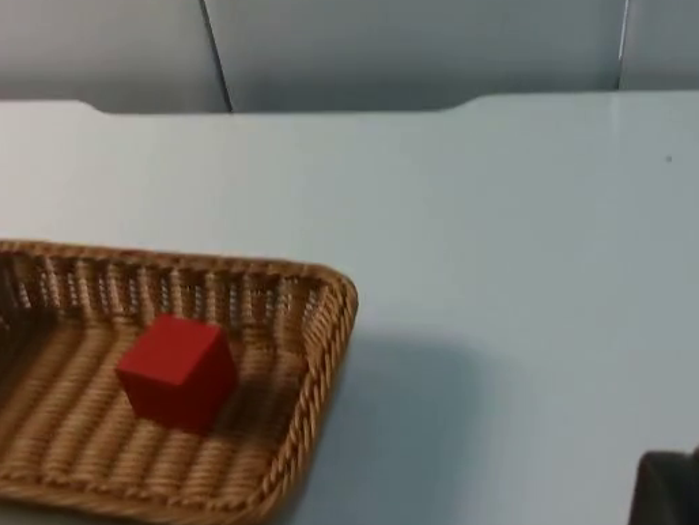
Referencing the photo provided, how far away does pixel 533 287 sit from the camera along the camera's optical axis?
598 mm

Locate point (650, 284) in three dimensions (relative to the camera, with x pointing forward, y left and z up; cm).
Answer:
(58.7, -21.5, -1.6)

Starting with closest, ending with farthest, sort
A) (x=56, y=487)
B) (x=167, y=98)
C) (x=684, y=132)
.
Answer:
1. (x=56, y=487)
2. (x=684, y=132)
3. (x=167, y=98)

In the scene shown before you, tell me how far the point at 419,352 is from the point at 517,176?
0.697 feet

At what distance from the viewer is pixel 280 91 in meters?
0.902

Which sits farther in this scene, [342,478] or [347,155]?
[347,155]

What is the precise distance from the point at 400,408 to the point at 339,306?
80 millimetres

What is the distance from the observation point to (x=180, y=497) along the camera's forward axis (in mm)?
440

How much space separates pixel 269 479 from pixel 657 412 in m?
0.242

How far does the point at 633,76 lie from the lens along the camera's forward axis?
0.813 meters

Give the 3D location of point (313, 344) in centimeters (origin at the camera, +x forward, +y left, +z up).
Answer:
(53.6, 2.3, -5.3)

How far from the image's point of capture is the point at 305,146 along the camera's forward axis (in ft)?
2.503

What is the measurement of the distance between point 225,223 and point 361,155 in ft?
0.458

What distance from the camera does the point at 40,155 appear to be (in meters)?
0.793

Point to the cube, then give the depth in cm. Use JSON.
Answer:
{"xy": [177, 369], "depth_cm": 50.6}

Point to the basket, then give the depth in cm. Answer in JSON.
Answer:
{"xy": [331, 331], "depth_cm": 50.1}

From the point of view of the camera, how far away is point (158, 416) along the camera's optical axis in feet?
1.737

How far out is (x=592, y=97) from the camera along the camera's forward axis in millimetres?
774

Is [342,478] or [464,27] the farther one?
[464,27]
